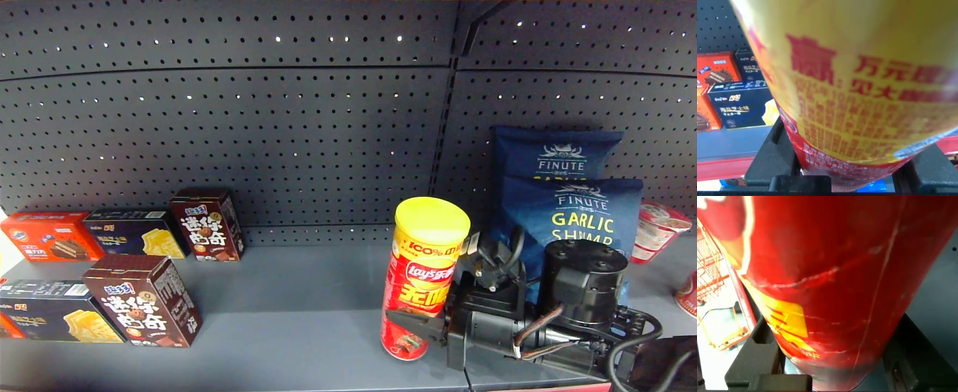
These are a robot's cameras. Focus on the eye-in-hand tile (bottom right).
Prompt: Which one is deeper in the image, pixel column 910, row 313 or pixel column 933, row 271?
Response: pixel column 933, row 271

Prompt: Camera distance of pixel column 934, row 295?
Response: 266 millimetres

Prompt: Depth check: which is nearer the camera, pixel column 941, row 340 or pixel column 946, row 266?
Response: pixel column 941, row 340

